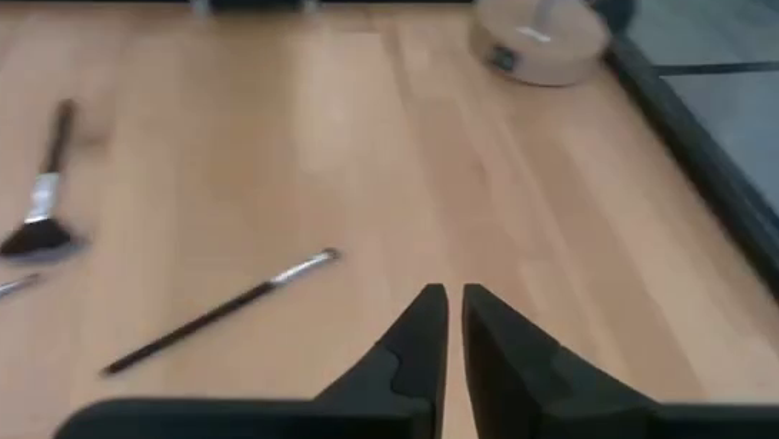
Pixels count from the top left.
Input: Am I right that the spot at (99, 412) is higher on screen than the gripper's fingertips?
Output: No.
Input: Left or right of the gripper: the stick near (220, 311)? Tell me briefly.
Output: Left, that's it.
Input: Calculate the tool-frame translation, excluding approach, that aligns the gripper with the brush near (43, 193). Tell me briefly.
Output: Go 26.8 centimetres left and 3.1 centimetres down.
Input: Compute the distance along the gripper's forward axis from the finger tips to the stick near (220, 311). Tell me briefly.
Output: Close to 15.4 centimetres.
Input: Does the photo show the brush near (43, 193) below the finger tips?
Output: No.
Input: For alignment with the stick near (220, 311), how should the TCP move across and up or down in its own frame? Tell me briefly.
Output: Move the gripper 12.7 centimetres left and 8.8 centimetres down.
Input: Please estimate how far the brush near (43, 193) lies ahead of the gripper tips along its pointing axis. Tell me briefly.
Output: Something like 21.5 centimetres.
